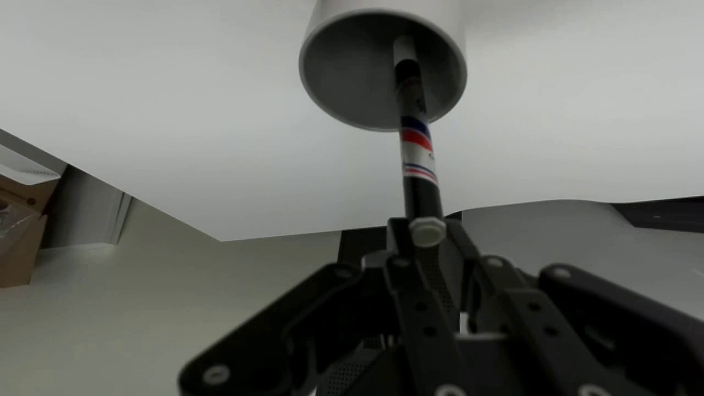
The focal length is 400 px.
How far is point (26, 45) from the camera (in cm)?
39.7
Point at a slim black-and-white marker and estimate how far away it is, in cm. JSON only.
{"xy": [421, 190], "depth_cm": 16.7}
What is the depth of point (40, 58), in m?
0.411
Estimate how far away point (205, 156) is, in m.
0.548
